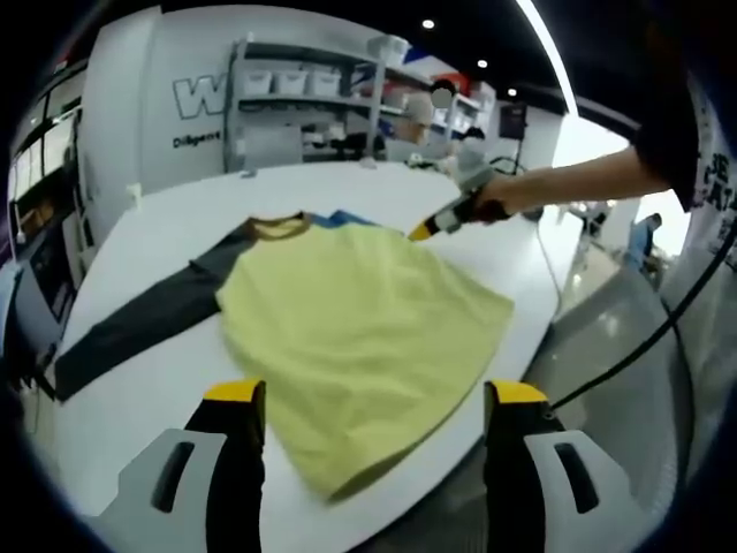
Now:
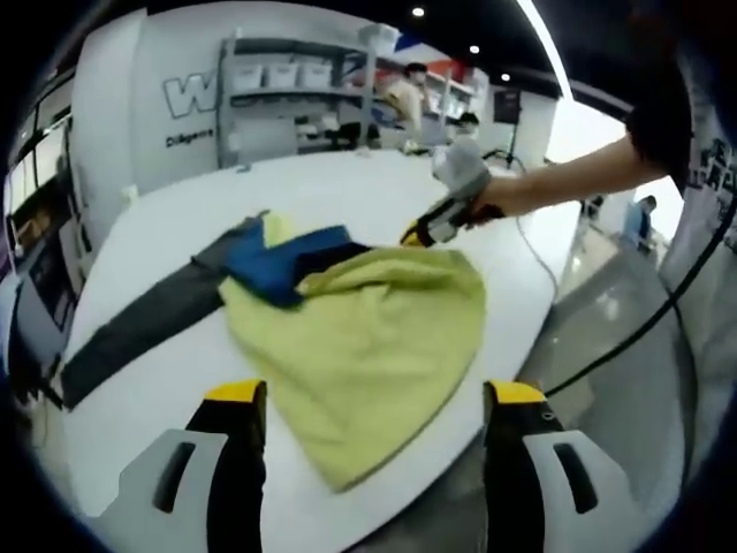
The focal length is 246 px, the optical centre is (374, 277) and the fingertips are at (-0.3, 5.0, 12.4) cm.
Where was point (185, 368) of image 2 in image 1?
[180, 370]
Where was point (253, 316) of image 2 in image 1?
[250, 322]
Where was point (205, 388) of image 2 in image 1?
[204, 388]
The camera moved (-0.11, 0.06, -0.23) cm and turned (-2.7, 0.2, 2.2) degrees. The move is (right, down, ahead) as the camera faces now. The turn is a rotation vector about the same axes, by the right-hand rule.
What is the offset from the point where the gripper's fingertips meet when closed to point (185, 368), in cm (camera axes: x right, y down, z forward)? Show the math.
In image 1: (180, 370)
Lens distortion: too large to triangulate
Estimated depth ~ 18.5 cm
Right of the camera ~ -19.4 cm
Down from the camera ~ 9.4 cm
From the fingertips = (right, down, depth) - fingertips = (-19.4, 9.4, 18.5) - (-0.3, 5.0, 12.4) = (-19.1, 4.4, 6.1) cm
Between the fingers? no
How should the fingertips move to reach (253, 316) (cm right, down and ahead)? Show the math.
In image 1: (250, 322)
Lens distortion: small
Without the rotation = (250, 322) rotated by (2.7, -0.2, -2.2) degrees = (251, 315)
Disparity in x = 251 - 253 = -2 px, too small to triangulate
Estimated depth ~ 24.5 cm
Right of the camera ~ -13.2 cm
Down from the camera ~ 4.3 cm
From the fingertips = (right, down, depth) - fingertips = (-13.2, 4.3, 24.5) - (-0.3, 5.0, 12.4) = (-12.9, -0.7, 12.1) cm
Between the fingers? no
